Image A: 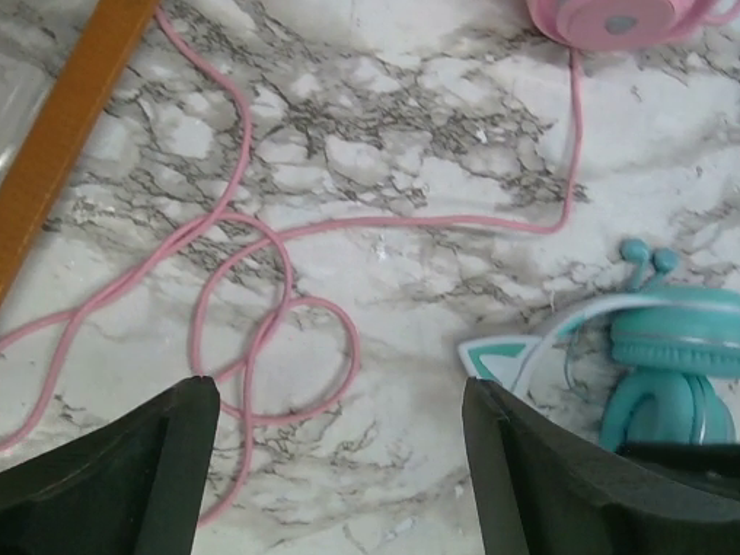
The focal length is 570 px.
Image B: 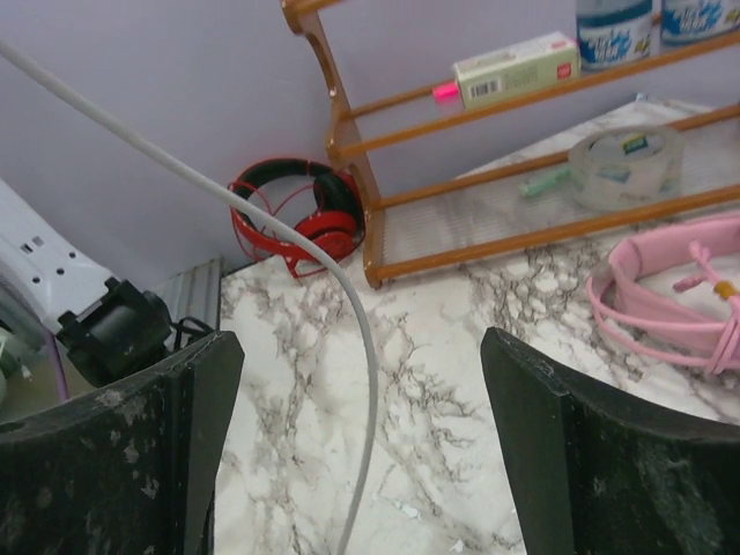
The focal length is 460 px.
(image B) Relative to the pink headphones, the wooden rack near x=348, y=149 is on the left in the image.
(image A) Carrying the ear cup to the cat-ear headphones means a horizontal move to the left in the frame.
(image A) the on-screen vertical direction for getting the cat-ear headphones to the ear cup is down
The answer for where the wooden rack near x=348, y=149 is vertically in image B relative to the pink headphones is up.
